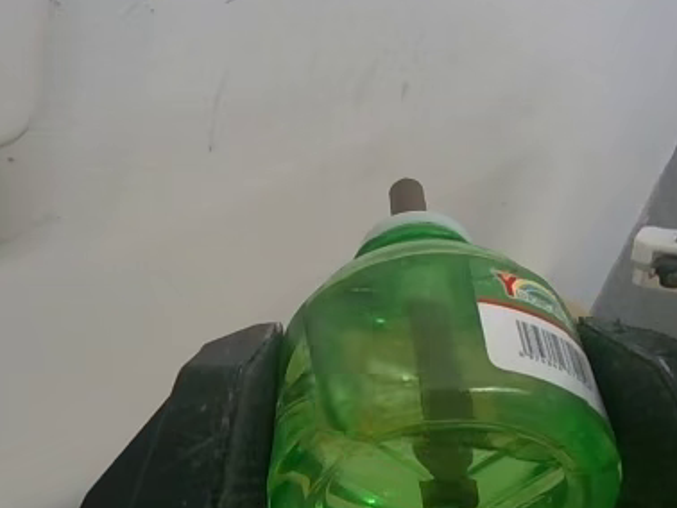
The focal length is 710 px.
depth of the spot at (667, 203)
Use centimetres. 68.4 cm
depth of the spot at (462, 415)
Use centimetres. 7.1 cm
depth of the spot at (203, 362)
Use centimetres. 8.2 cm
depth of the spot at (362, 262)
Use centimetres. 9.7 cm
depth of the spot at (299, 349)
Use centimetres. 8.8 cm
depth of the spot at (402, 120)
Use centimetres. 32.2 cm
